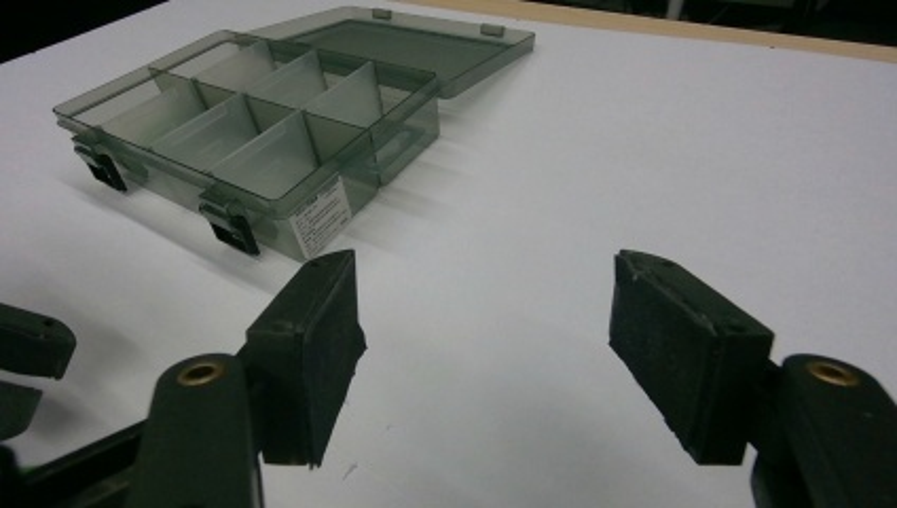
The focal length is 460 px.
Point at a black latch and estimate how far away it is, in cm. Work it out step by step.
Location: (223, 210)
Edges: (212, 195), (249, 252)
Size in the image = sqrt((249 - 212)^2 + (252 - 195)^2) = 68 px
Physical size ≈ 3.1 cm
Distance = focal length * physical size / size in the image = 460 * 3.1 / 68 = 21.0 cm
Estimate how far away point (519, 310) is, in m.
0.20
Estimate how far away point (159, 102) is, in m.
0.28
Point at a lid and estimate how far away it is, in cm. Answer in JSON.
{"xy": [460, 49], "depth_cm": 37.5}
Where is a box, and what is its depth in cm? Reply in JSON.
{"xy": [182, 132], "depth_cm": 24.6}
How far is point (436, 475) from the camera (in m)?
0.15
